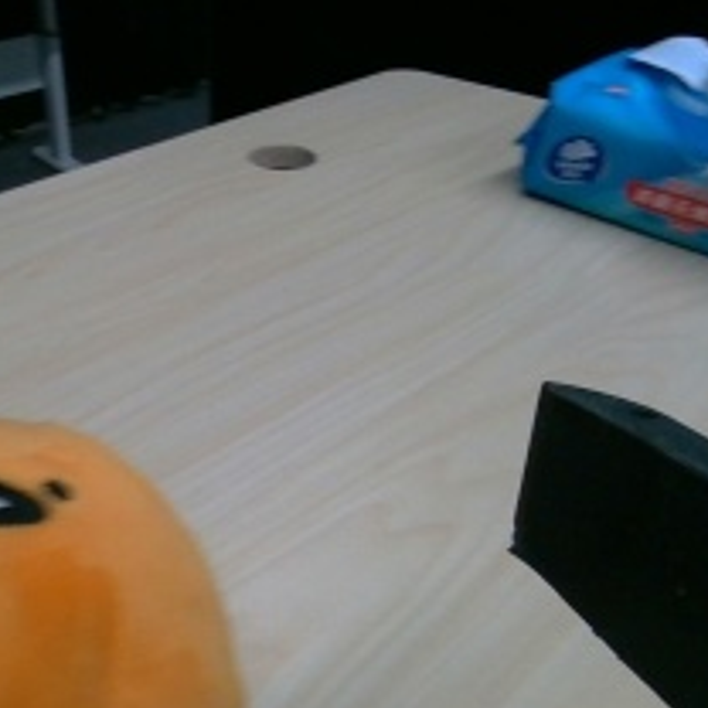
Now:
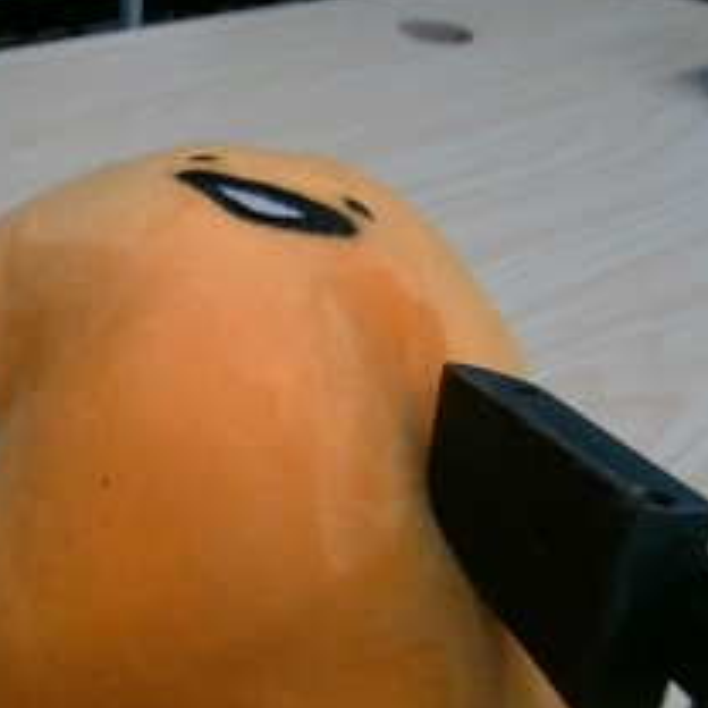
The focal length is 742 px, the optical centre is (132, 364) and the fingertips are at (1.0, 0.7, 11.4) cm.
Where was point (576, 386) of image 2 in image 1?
[365, 523]
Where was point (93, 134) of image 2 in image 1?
out of view
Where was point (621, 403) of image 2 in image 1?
[402, 535]
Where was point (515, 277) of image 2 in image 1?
[324, 415]
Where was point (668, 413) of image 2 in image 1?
[442, 538]
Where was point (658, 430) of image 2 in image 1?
[431, 558]
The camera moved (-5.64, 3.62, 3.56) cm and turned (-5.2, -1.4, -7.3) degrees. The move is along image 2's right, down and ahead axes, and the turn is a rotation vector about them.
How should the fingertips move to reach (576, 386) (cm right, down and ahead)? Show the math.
In image 1: (365, 523)
Lens distortion: small
Without the rotation = (365, 523) rotated by (5.2, 1.4, 7.3) degrees = (363, 484)
Parallax in x = 363 - 576 = -213 px
Pixels from centre = 363 - 132 = 231 px
Depth = (focal length · move right - pixels from centre · move ahead) / parallax = (742 · (-5.64) - 231 · 3.56) / (-213) = (-4184.88 - 822.36) / (-213) = -5007.24 / (-213) = 23.5 cm
Right of the camera = (x - centre x) · depth / focal length = (576 - 132) · 23.5 / 742 = 14.1 cm
Down from the camera = (y - centre y) · depth / focal length = (386 - 364) · 23.5 / 742 = 0.7 cm
From the fingertips = (right, down, depth) - fingertips = (14.1, 0.7, 23.5) - (1.0, 0.7, 11.4) = (13.1, 0.0, 12.1) cm
Would closing now pinch that exact spot? no
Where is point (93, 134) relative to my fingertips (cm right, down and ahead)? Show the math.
In image 1: out of view, so can't triangulate
Depth ≈ 35.3 cm
Right of the camera = (x - centre x) · depth / focal length = (93 - 132) · 35.3 / 742 = -1.9 cm
Down from the camera = (y - centre y) · depth / focal length = (134 - 364) · 35.3 / 742 = -10.9 cm
From the fingertips = (right, down, depth) - fingertips = (-1.9, -10.9, 35.3) - (1.0, 0.7, 11.4) = (-2.9, -11.6, 23.9) cm
Would closing now pinch that exact spot? no
